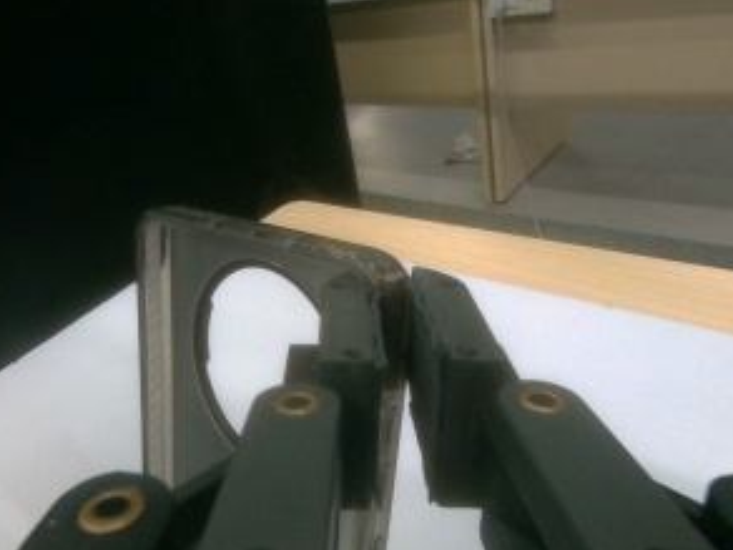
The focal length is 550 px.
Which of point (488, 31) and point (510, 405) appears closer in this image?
point (510, 405)

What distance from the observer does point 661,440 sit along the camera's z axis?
0.907ft

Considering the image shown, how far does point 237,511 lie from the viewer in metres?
0.050

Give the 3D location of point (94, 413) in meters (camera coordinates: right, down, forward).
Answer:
(-0.189, 0.096, 0.367)

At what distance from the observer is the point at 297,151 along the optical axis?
5.128 ft

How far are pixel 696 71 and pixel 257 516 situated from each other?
5.312 ft

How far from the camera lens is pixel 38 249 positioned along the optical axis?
1058 mm

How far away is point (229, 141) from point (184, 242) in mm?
1495

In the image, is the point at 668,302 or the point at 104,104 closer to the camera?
the point at 668,302

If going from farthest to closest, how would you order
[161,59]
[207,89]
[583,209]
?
1. [583,209]
2. [207,89]
3. [161,59]

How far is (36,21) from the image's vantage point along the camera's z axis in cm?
102.2

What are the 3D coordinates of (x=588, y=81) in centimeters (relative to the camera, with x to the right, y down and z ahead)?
(60.5, -52.8, 151.9)

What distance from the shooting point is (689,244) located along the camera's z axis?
151.6 centimetres

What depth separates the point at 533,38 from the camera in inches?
60.42

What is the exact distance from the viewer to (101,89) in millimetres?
1153

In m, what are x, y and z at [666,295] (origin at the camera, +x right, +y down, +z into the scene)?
(0.213, 0.014, 0.396)

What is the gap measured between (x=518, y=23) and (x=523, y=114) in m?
0.360

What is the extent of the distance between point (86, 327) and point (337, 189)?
116.2 centimetres

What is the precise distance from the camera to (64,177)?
1095 mm

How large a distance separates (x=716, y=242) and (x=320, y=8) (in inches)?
47.25

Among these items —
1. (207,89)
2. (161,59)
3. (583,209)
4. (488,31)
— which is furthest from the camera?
(583,209)

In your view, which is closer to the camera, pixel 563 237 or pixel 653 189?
pixel 563 237

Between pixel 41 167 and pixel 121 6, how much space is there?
41.5cm
